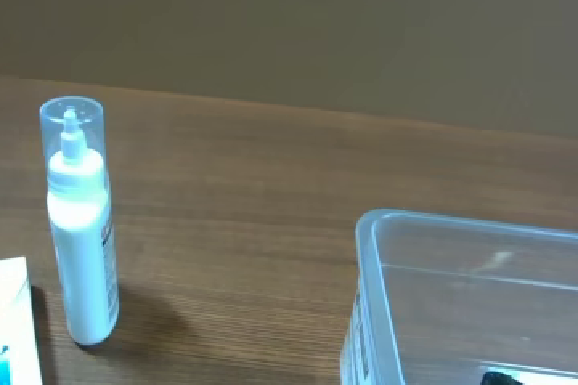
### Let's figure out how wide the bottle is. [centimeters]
3.0

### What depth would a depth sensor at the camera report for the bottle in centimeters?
24.1

